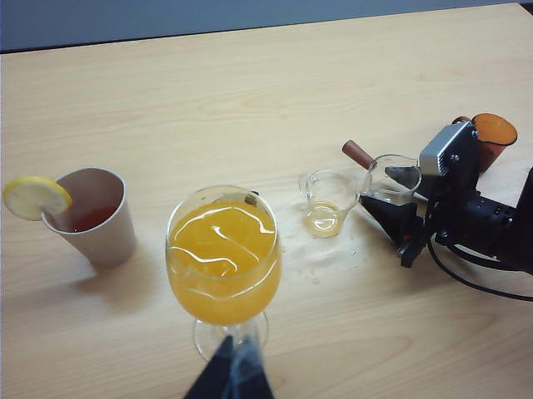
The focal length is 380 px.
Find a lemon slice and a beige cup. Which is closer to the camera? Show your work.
Lemon slice: at (28, 195), depth ~ 33.5 cm
Beige cup: at (97, 191), depth ~ 39.3 cm
Comparison: 33.5 < 39.3
Closer to the camera: lemon slice
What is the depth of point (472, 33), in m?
0.732
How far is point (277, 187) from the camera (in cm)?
49.2
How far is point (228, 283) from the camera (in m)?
0.221
